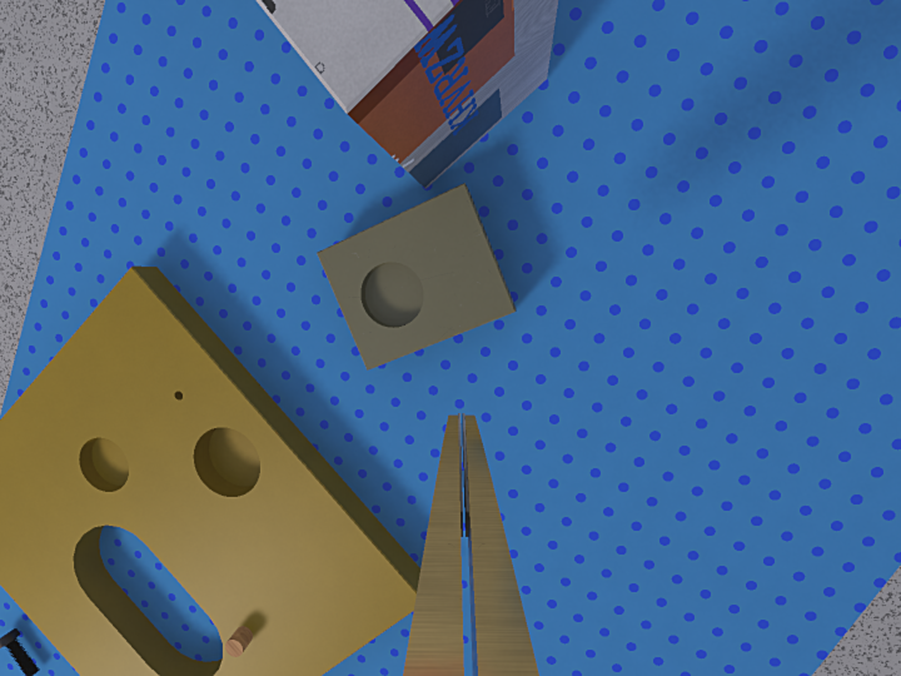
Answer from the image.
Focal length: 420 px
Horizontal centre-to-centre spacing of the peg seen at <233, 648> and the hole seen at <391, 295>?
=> 7 in
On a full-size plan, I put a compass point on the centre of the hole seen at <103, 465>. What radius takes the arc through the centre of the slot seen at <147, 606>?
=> 3 in
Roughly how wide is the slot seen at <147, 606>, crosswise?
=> 2 in
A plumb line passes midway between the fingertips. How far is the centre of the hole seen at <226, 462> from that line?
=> 5 in
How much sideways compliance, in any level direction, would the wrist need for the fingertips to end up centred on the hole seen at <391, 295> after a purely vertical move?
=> 2 in
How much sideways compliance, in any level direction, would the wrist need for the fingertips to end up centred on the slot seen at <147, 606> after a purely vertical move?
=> 8 in
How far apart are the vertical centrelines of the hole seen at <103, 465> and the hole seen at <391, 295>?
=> 7 in
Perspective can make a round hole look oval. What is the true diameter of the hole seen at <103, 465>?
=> 1 in
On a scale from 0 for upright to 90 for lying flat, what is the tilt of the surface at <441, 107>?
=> 0 degrees
